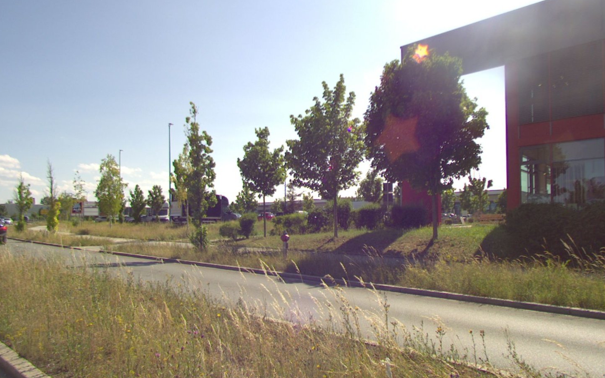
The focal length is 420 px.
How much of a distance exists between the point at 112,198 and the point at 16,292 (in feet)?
112

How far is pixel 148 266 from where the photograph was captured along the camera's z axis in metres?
14.0

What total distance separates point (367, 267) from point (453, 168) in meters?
6.66

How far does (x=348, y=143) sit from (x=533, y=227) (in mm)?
9518

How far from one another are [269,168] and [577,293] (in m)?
18.5

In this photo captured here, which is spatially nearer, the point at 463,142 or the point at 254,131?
the point at 463,142

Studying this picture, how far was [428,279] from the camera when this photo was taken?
896 cm

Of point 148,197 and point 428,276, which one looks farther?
point 148,197

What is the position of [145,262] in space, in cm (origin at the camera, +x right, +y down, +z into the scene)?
(-591, 269, 1552)

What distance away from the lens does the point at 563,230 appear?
12.9 m

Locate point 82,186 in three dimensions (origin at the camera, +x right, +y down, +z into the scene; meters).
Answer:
(-26.17, -0.28, 49.44)

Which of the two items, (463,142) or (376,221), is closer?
(463,142)

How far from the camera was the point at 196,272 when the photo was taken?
12.2 meters

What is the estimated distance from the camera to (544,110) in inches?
835

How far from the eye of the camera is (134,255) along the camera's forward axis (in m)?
17.5

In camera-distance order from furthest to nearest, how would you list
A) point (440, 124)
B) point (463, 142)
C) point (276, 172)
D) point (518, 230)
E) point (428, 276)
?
point (276, 172) → point (463, 142) → point (440, 124) → point (518, 230) → point (428, 276)

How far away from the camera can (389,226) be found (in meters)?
24.8

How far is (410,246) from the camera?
57.1 feet

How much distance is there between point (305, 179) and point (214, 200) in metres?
5.33

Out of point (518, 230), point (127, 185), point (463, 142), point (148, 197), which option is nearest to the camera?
point (518, 230)

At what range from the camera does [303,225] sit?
2667 cm

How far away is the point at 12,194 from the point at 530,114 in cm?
3990

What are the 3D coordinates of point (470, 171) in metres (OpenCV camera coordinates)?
(6.38, -0.66, 15.83)
